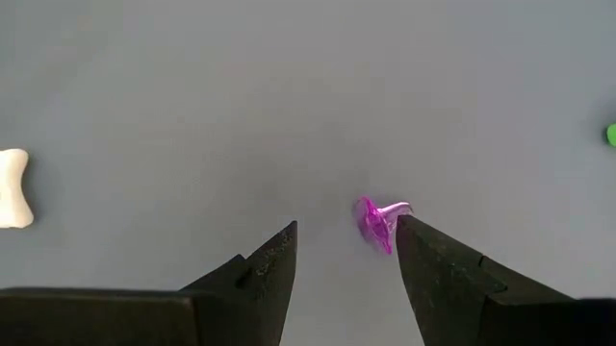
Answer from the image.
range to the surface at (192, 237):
0.112 m
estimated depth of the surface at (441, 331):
0.074 m
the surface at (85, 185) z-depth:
0.106 m
